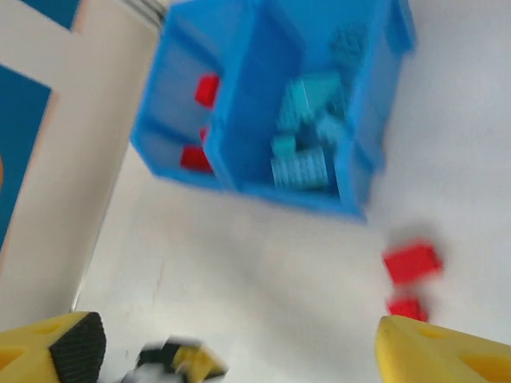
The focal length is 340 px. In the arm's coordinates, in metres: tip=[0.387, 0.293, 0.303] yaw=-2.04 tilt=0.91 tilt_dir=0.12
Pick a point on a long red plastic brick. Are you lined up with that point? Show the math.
Long red plastic brick: pixel (411, 263)
Spot straight below the gripper: (405, 306)
Offset right in the image ≈ 0.009 m
Offset up in the image ≈ 0.038 m
Image right, in the arm's axes = (cos(yaw), sin(yaw)) = (cos(-2.04), sin(-2.04)) = (-0.452, -0.892)
Image up, in the arm's axes = (-sin(yaw), cos(yaw)) = (0.892, -0.452)
Move = offset right × image right + offset up × image up = 0.009 × (-0.452, -0.892) + 0.038 × (0.892, -0.452) = (0.030, -0.025) m
Goal = tip + move = (0.387, 0.293) + (0.030, -0.025) = (0.417, 0.268) m
Distance to move = √(0.030² + (-0.025)²) = 0.039 m
Lined up (within 0.02 m)? 0.039 ≥ 0.02, so no
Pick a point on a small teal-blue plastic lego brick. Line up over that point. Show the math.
Small teal-blue plastic lego brick: pixel (303, 170)
Spot straight below the gripper: (405, 306)
Offset right in the image ≈ -0.084 m
Offset up in the image ≈ 0.140 m
Image right, in the arm's axes = (cos(yaw), sin(yaw)) = (cos(-2.04), sin(-2.04)) = (-0.452, -0.892)
Image up, in the arm's axes = (-sin(yaw), cos(yaw)) = (0.892, -0.452)
Move = offset right × image right + offset up × image up = -0.084 × (-0.452, -0.892) + 0.140 × (0.892, -0.452) = (0.163, 0.012) m
Goal = tip + move = (0.387, 0.293) + (0.163, 0.012) = (0.550, 0.305) m
Distance to move = √(0.163² + 0.012²) = 0.163 m
Lined up already (within 0.02 m)? 0.163 ≥ 0.02, so no
